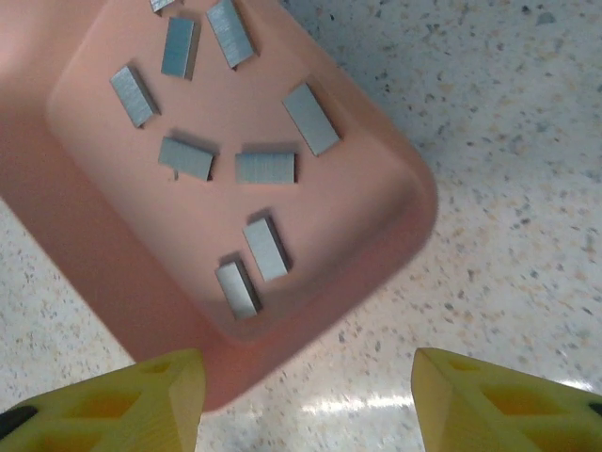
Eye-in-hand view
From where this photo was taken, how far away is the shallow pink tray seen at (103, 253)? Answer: 165 millimeters.
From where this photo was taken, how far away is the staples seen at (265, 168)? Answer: 158 millimeters.
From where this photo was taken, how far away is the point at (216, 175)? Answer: 170 millimeters.
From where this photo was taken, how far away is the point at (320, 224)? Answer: 159 millimeters.
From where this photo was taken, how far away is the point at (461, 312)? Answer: 147 millimeters.
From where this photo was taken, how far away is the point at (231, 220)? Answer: 171 millimeters.
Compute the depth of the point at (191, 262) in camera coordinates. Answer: 182 millimeters.
